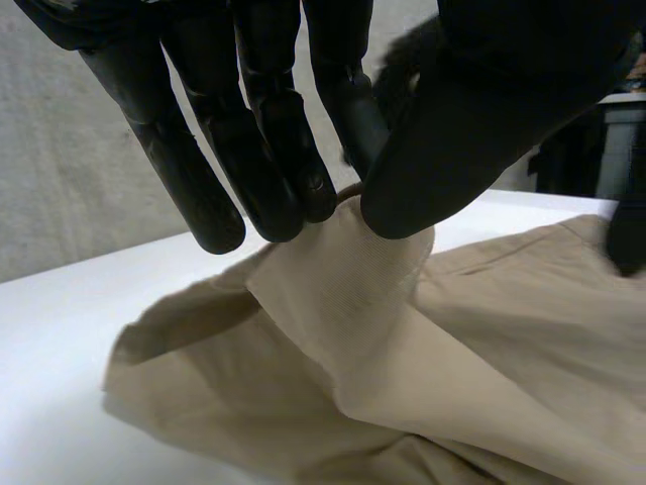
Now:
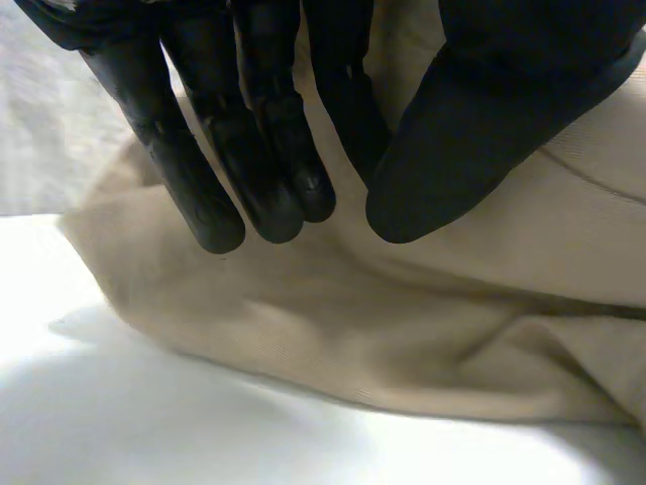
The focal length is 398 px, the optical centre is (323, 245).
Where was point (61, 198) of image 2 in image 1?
[109, 240]
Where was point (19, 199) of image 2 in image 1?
[76, 247]
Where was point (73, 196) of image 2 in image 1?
[117, 237]
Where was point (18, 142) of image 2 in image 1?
[70, 201]
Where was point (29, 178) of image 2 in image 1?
[82, 228]
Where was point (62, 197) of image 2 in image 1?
[109, 239]
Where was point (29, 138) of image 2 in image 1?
[78, 196]
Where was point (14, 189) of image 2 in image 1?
[72, 239]
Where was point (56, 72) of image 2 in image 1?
[92, 136]
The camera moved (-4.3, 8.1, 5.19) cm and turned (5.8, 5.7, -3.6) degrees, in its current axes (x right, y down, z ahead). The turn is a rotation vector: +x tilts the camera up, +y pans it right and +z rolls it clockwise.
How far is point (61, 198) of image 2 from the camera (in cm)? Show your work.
In image 1: (109, 240)
Lens distortion: small
Corrected for the turn = (109, 240) rotated by (-5.8, -5.7, 3.6) degrees = (54, 266)
Shift in y = 266 - 198 = 68 px
Pixels from centre = 266 - 245 = 21 px
Depth = (focal length * move down - pixels from centre * move ahead) / shift = (398 * 8.1 - 21 * 5.19) / 68 = (3223.8 - 108.99) / 68 = 3114.81 / 68 = 45.8 cm
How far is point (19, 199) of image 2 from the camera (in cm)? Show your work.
In image 1: (76, 247)
Lens distortion: small
Corrected for the turn = (76, 247) rotated by (-5.8, -5.7, 3.6) degrees = (15, 271)
Shift in y = 271 - 199 = 72 px
Pixels from centre = 271 - 245 = 26 px
Depth = (focal length * move down - pixels from centre * move ahead) / shift = (398 * 8.1 - 26 * 5.19) / 72 = (3223.8 - 134.94) / 72 = 3088.86 / 72 = 42.9 cm
